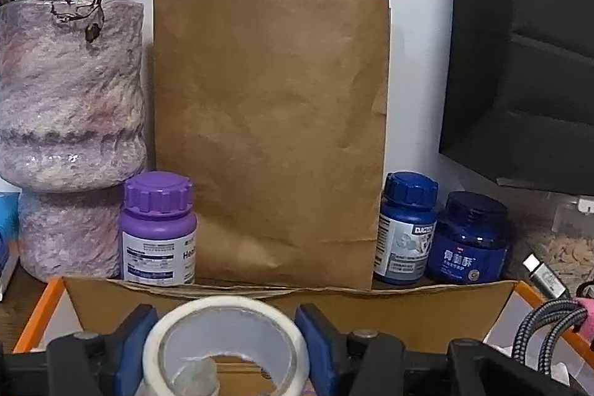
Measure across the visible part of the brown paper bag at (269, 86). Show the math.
Real size ≈ 19.9 cm
Endpoints: (153, 80), (386, 92)
Size in pixels = √((386 - 153)² + (92 - 80)²) = 233 px
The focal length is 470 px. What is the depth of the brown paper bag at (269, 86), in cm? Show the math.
Depth = focal length × real size / size in pixels = 470 × 19.9 / 233 = 40.1 cm
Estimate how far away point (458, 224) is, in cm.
41.5
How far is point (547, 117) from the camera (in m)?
0.319
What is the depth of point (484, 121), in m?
0.351
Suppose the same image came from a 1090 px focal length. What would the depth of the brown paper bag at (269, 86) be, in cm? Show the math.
Depth = focal length × real size / size in pixels = 1090 × 19.9 / 233 = 93.1 cm
